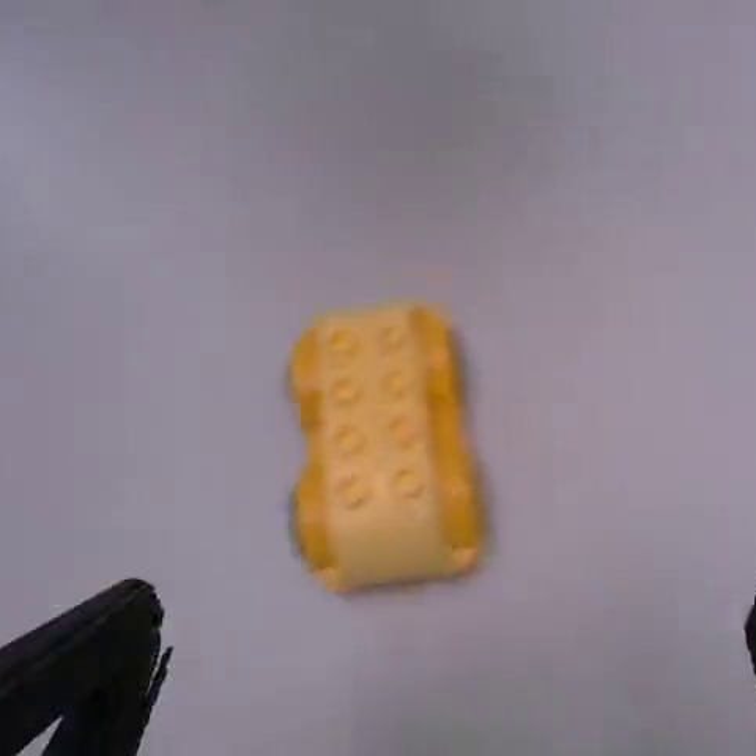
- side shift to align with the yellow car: left 22 millimeters
